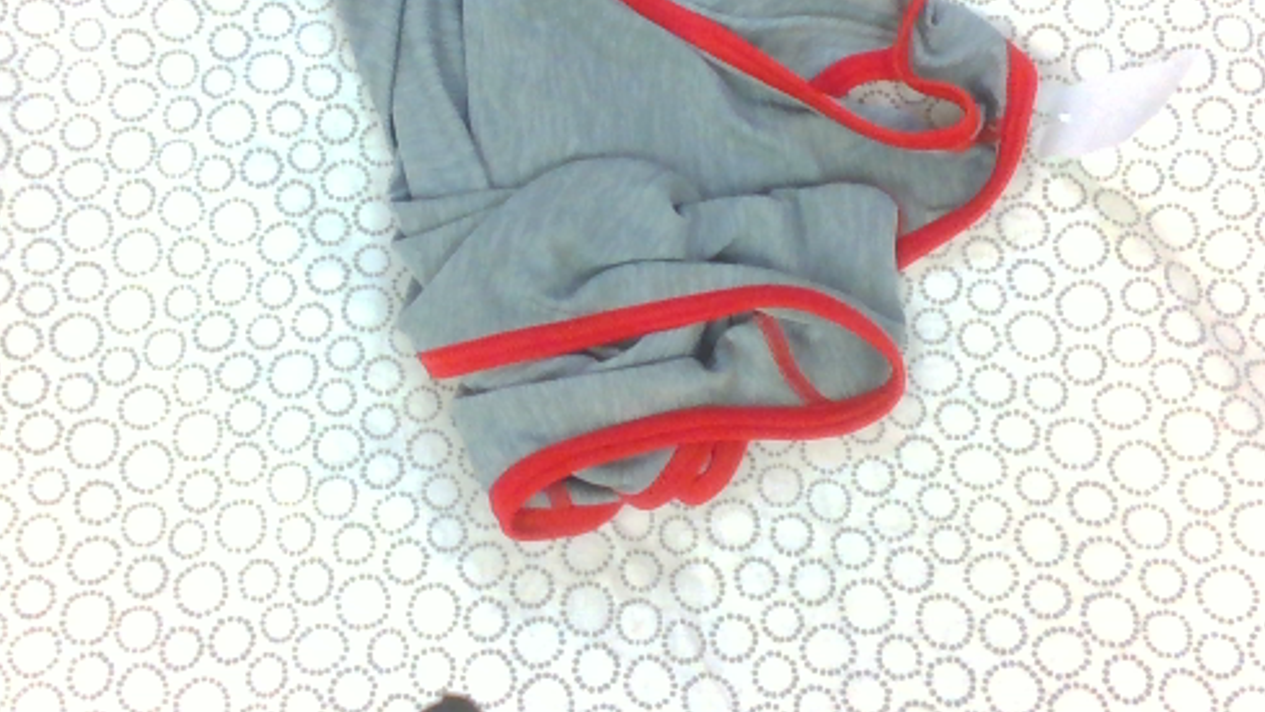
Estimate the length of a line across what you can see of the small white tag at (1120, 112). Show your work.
Physical span: about 2.2 cm
Opposite edges: (1111, 73), (1127, 141)
Apparent span = sqrt((1127 - 1111)^2 + (141 - 73)^2) = 70 px
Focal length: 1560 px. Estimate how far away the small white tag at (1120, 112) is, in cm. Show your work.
Depth = focal length * physical span / apparent span = 1560 * 2.2 / 70 = 49.0 cm
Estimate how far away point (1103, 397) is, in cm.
47.6
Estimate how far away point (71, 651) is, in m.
0.482
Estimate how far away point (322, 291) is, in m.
0.490
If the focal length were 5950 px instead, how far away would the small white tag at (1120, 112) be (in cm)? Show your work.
Depth = focal length * physical span / apparent span = 5950 * 2.2 / 70 = 187.0 cm
